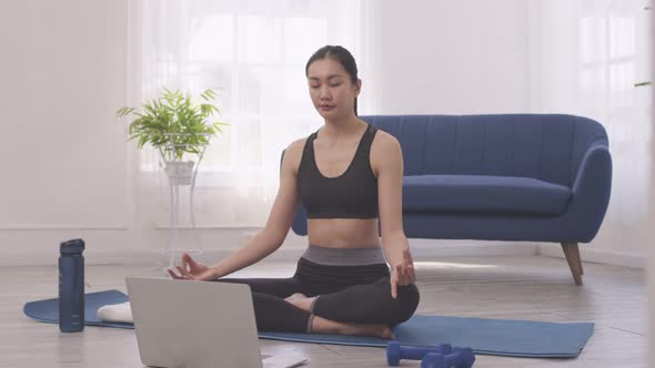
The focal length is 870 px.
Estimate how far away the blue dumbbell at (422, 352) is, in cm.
195.3
